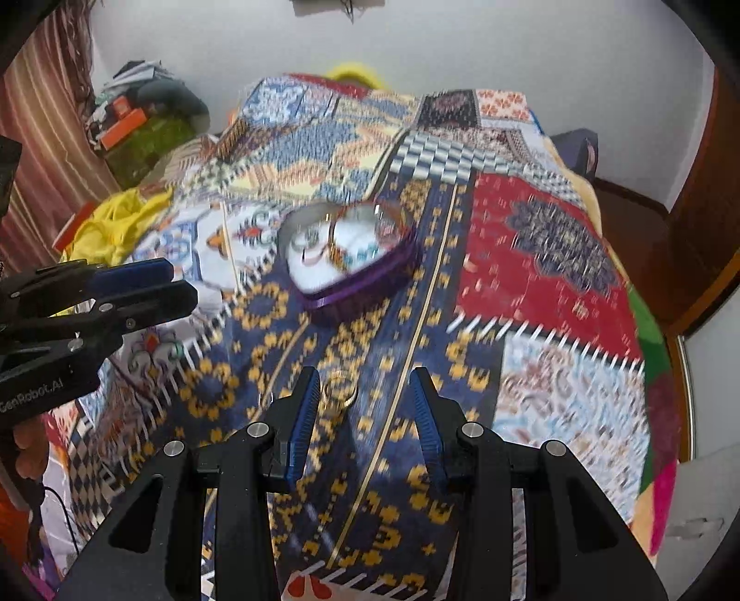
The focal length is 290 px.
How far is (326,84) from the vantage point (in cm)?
56.0

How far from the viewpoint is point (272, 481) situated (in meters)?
0.063

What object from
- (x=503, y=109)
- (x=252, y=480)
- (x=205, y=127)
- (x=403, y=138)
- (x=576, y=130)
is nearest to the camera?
(x=252, y=480)

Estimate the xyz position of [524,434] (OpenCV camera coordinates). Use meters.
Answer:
(0.081, 0.064, 0.115)

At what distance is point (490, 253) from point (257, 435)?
7.41 inches

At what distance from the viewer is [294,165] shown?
11.39 inches

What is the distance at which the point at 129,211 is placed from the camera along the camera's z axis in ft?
1.661

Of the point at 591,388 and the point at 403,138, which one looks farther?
the point at 403,138

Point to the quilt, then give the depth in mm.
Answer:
(546, 259), 180 mm

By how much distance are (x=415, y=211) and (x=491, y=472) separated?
214 mm

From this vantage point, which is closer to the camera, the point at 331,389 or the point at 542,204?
the point at 331,389

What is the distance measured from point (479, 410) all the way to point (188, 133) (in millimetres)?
1957

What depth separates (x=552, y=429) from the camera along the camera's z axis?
112mm

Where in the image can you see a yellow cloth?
(111, 227)

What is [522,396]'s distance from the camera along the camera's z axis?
0.127 meters

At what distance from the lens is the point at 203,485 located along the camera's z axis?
0.204 ft

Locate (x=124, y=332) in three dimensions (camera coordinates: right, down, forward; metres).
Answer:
(-0.103, 0.012, 0.092)

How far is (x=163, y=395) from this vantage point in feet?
0.480

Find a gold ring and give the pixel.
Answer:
(340, 393)

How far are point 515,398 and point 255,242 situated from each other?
23.5 cm

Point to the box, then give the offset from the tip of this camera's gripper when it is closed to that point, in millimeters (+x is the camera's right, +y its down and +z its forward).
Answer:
(352, 264), offset (-7, -63, 48)
